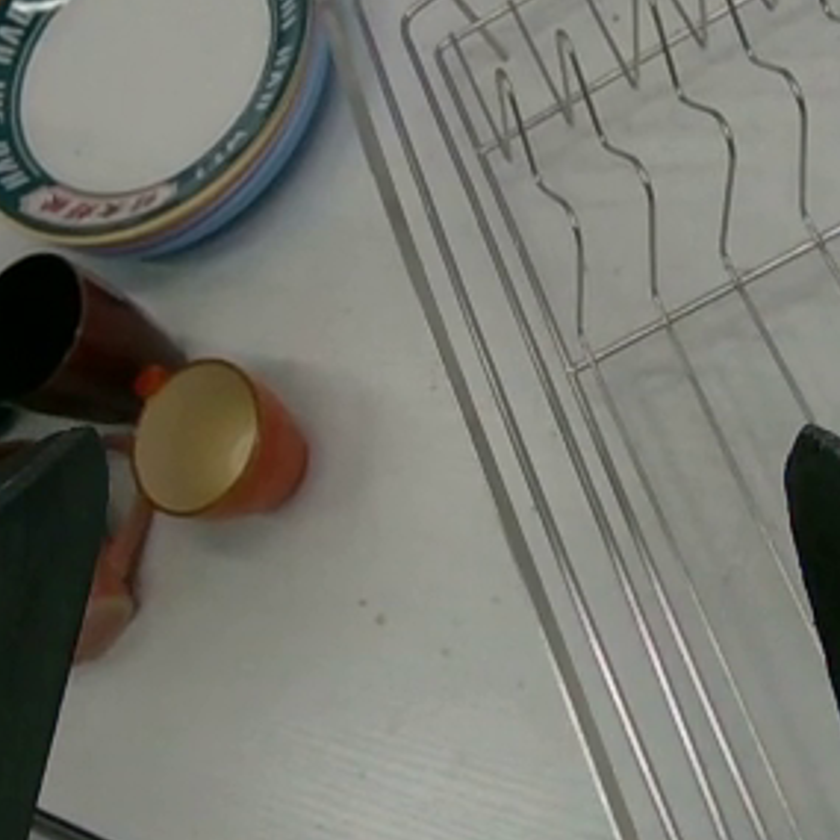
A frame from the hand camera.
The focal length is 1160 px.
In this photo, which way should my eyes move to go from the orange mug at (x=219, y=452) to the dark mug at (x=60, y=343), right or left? left
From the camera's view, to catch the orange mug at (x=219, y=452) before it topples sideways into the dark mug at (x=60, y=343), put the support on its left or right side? left
